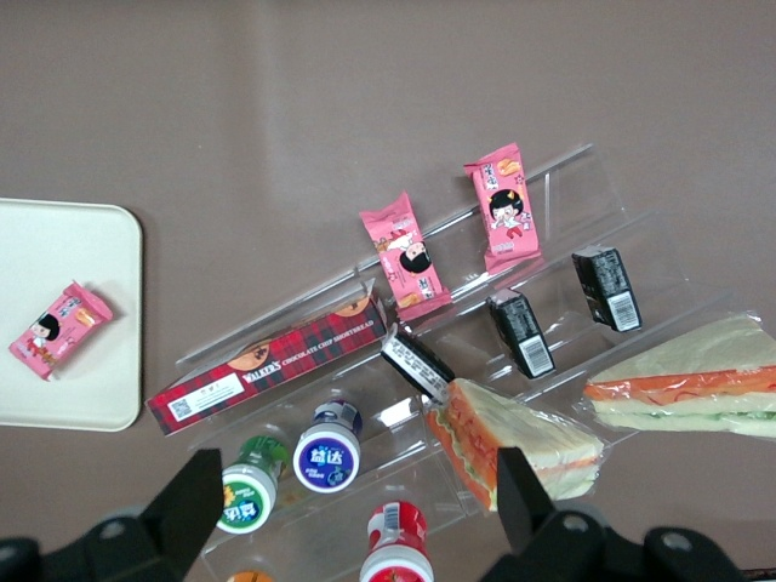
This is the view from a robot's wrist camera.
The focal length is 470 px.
Query: How far in the gripper's pointing direction does the sandwich near (691, 388) lie beyond the fingertips? [centimetres] Leave out the unit.
Result: 17.7
Query: How far sideways must you move the gripper to be aligned with the sandwich near (691, 388)? [centimetres]
Result: right by 22.4
